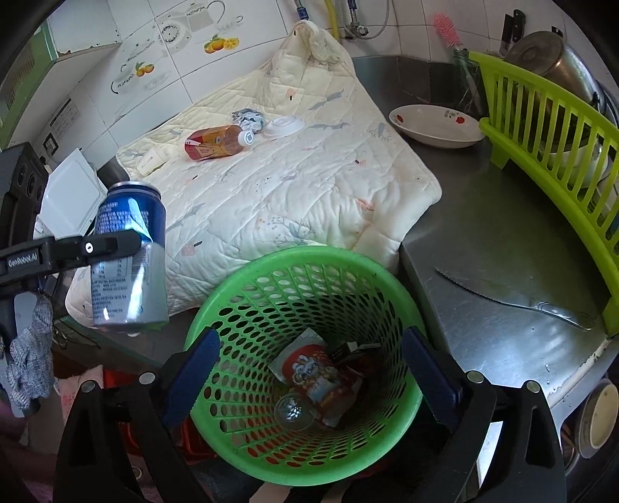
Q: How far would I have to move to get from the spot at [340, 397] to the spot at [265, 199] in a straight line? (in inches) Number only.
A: 11.5
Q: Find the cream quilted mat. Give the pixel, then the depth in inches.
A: [293, 193], 11.6 in
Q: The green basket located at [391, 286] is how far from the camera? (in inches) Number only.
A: 9.4
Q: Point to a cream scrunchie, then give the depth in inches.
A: Not found.
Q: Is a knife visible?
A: Yep.
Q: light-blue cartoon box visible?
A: Nope.
